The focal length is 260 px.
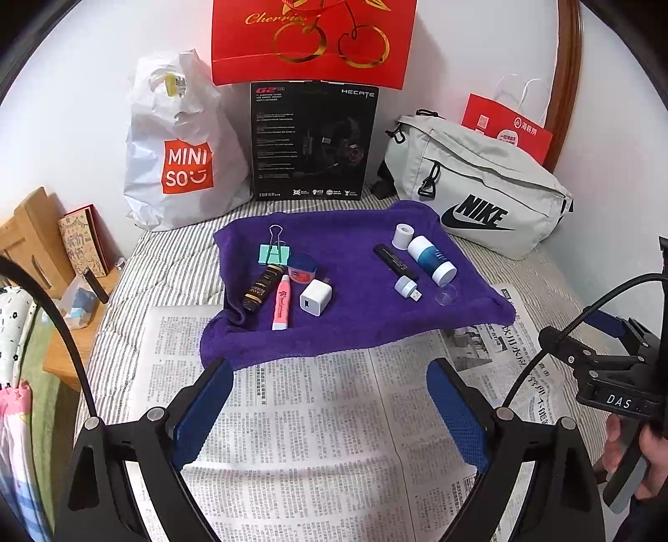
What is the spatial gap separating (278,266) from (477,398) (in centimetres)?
29.1

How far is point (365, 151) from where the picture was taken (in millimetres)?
414

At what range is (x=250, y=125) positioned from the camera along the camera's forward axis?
14.85 inches

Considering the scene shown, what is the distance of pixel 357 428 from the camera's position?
0.702 ft

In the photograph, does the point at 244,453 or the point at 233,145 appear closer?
the point at 244,453

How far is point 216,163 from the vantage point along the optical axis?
0.318 meters

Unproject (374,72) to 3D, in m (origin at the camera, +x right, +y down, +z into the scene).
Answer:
(0.071, -0.347, 0.295)

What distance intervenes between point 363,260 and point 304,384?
0.649 ft

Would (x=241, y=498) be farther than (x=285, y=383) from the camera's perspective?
No

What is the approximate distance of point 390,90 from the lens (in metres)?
0.393

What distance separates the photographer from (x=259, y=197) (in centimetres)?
45.7

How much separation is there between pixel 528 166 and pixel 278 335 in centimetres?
51.1

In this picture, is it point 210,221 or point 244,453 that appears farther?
point 210,221

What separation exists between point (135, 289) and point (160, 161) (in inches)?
7.87

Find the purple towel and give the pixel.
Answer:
[355,321]

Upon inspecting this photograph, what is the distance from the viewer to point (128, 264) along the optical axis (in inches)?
13.08

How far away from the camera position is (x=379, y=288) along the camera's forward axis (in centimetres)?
33.1

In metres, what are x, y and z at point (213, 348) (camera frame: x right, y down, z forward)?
(-0.115, 0.058, 0.229)
